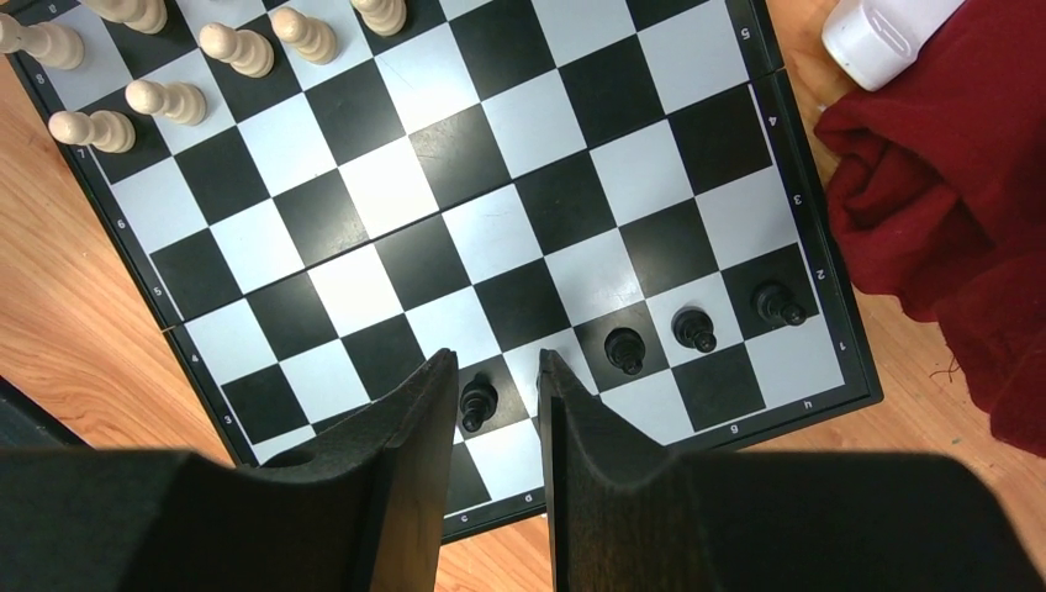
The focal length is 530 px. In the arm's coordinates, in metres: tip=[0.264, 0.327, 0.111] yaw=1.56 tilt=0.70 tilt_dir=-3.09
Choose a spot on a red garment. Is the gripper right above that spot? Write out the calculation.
Red garment: pixel (950, 199)
Where the gripper would land: (514, 311)
Error right in the image ~ 0.143 m
Error up in the image ~ 0.046 m
Image right, in the arm's axes = (cos(yaw), sin(yaw)) = (cos(1.56), sin(1.56)) = (0.011, 1.000)
Image up, in the arm's axes = (-sin(yaw), cos(yaw)) = (-1.000, 0.011)
Move = error right * image right + error up * image up = 0.143 * (0.011, 1.000) + 0.046 * (-1.000, 0.011) = (-0.044, 0.144) m
Target = tip + move = (0.264, 0.327) + (-0.044, 0.144) = (0.220, 0.471) m
Length of the move = sqrt((-0.044)**2 + 0.144**2) = 0.151 m
Lined up (within 0.02 m)? 0.151 >= 0.02, so no
